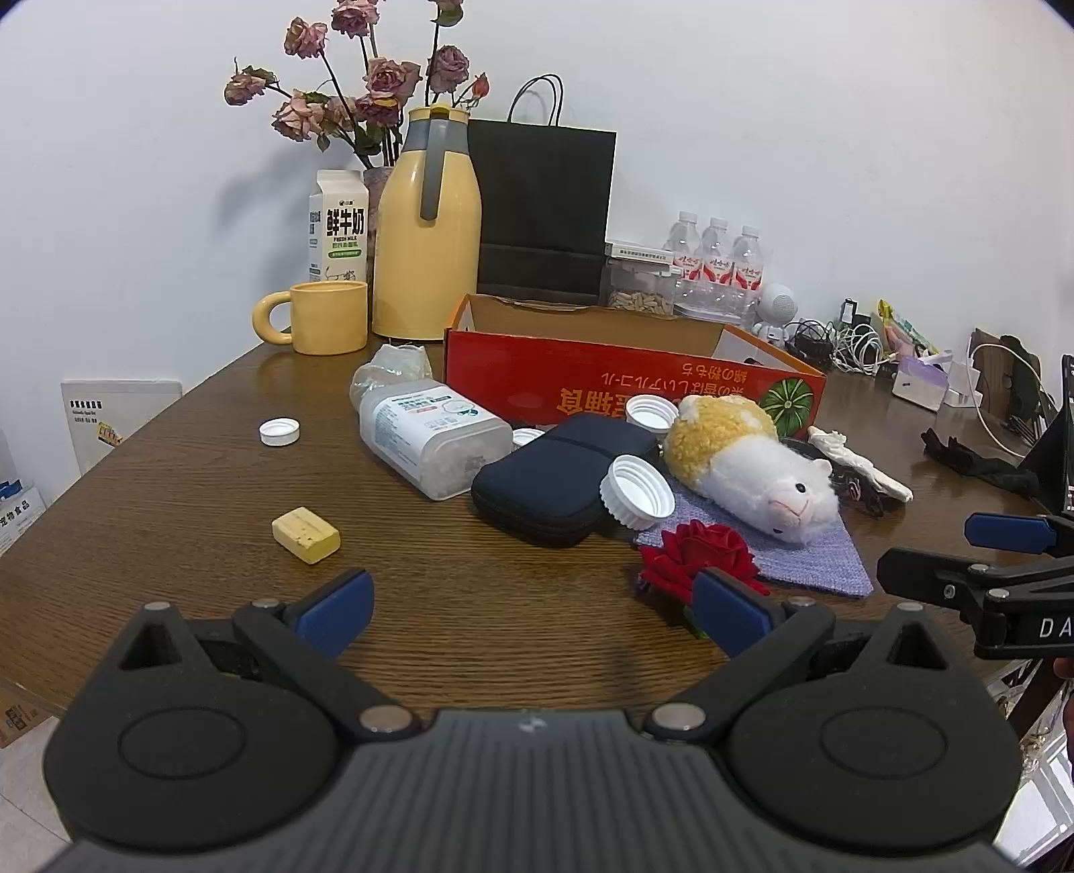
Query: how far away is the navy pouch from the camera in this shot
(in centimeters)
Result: 27.1 cm.
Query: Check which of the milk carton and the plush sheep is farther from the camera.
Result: The milk carton.
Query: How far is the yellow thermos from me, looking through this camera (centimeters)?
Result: 56.9 cm.
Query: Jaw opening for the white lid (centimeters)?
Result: 4.0 cm.
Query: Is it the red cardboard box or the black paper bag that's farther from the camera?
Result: The black paper bag.
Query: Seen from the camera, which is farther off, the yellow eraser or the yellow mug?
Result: The yellow mug.
